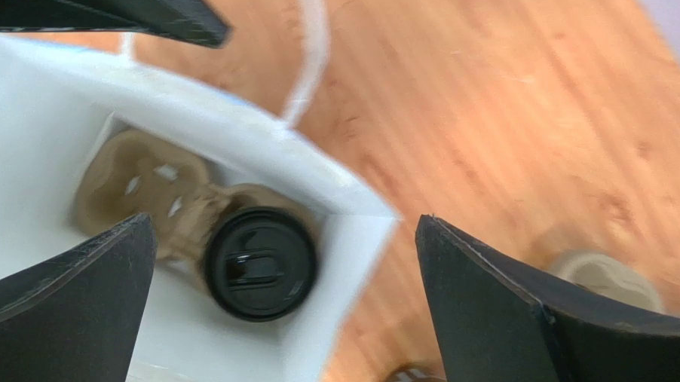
[INFO] camera proximity the brown pulp carrier at pixel (141, 189) vs the takeout coffee at pixel (261, 263): the takeout coffee
[INFO] point (660, 255) depth (from camera): 21.4 in
[INFO] deeper of point (524, 320) and point (598, 290): point (598, 290)
[INFO] point (23, 344) z-depth: 2.9 in
[INFO] direct distance point (23, 344)–the brown pulp carrier at pixel (141, 189): 14.4 in
[INFO] nearest to cam (point (555, 281)|point (454, 19)): point (555, 281)
